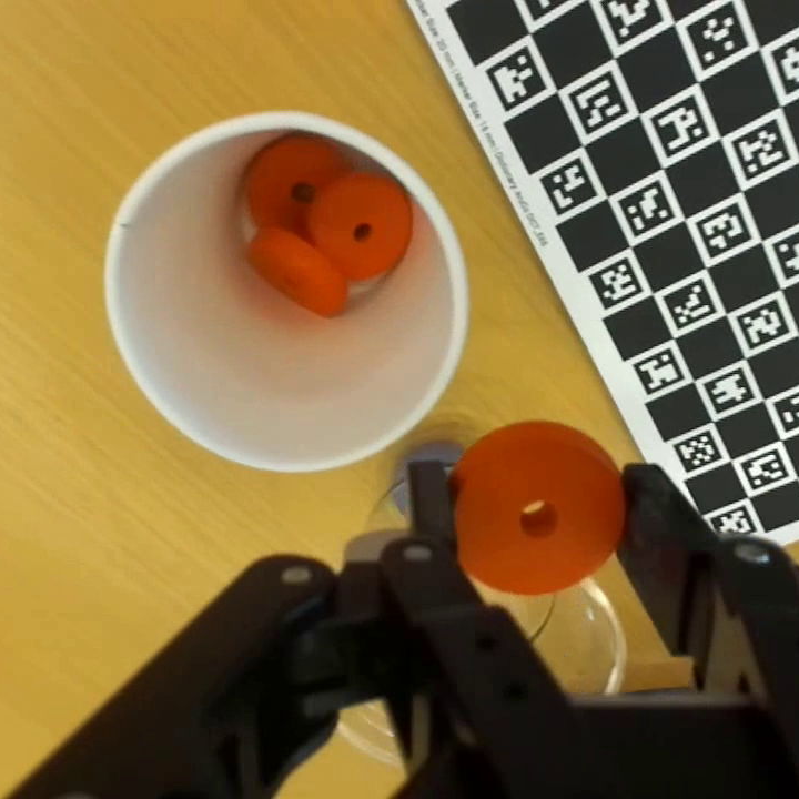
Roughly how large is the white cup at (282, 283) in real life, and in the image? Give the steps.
Actual span ~ 8.8 cm
Opposite edges: (205, 128), (369, 455)
Span in pixels = sqrt((369 - 205)**2 + (455 - 128)**2) = 366 px
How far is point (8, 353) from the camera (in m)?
0.323
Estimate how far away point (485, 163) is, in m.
0.287
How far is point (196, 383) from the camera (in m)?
0.223
